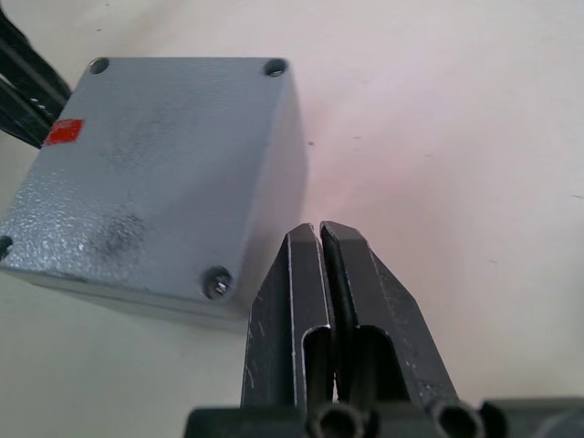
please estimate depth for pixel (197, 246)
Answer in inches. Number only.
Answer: 3
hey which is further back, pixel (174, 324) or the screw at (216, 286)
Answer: pixel (174, 324)
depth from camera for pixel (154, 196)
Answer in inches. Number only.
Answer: 4
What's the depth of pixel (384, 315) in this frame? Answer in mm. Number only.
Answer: 63
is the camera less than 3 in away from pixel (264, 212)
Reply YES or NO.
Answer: NO
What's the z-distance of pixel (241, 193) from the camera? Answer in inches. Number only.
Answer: 3
